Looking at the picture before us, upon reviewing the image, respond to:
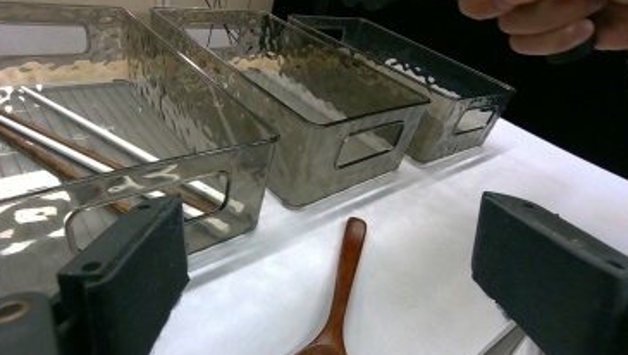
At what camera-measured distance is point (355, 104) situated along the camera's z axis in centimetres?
42.2

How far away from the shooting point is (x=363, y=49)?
604 mm

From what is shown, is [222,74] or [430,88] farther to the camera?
[430,88]

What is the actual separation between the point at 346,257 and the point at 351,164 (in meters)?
0.087

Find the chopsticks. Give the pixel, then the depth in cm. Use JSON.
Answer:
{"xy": [40, 152], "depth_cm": 26.2}

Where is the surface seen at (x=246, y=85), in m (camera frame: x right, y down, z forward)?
(-0.052, -0.071, 0.287)

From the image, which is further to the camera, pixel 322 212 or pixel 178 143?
pixel 178 143

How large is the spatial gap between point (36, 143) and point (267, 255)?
0.658 feet

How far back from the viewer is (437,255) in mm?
290

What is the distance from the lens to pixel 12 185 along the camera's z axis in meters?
0.239

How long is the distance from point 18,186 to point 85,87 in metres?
0.164

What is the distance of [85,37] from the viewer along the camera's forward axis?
353 mm

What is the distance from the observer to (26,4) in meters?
0.312

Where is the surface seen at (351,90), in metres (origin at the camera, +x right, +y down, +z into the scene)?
(0.042, -0.097, 0.422)

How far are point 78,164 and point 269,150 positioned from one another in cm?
15.6

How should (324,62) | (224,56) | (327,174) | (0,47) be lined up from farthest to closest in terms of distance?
(224,56)
(324,62)
(0,47)
(327,174)

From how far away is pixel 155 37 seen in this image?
1.051 ft

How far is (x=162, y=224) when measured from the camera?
0.071 m
